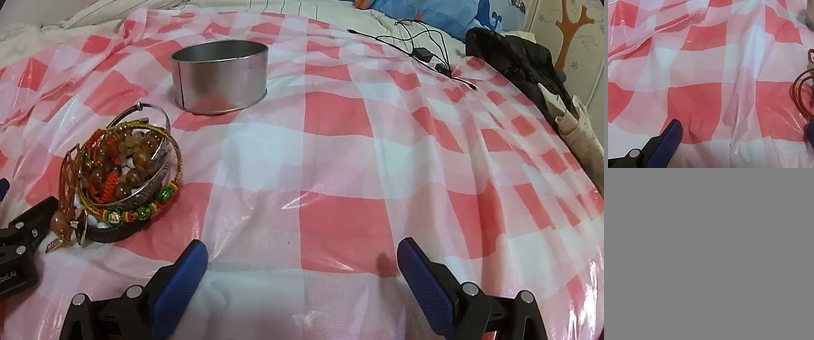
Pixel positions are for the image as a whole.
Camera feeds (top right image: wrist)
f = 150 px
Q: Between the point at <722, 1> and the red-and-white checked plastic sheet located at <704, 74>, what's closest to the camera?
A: The closer one is the red-and-white checked plastic sheet located at <704, 74>.
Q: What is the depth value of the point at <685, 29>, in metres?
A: Approximately 0.209 metres.
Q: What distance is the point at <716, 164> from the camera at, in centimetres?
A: I'd estimate 9.0 centimetres.
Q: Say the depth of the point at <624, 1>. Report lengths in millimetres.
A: About 247 millimetres from the camera.
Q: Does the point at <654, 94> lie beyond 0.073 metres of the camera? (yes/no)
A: Yes
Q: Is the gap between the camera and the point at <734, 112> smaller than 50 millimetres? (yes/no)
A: No
